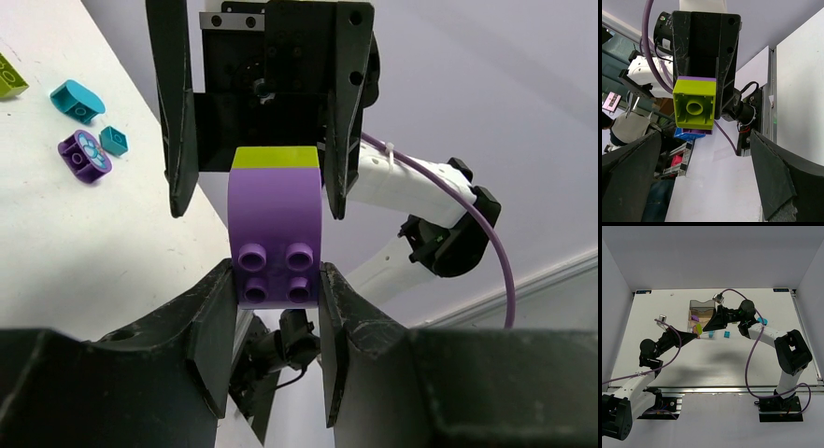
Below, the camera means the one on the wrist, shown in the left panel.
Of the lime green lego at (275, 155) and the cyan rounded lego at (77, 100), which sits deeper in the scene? The cyan rounded lego
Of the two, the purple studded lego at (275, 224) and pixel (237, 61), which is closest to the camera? The purple studded lego at (275, 224)
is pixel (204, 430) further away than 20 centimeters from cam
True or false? False
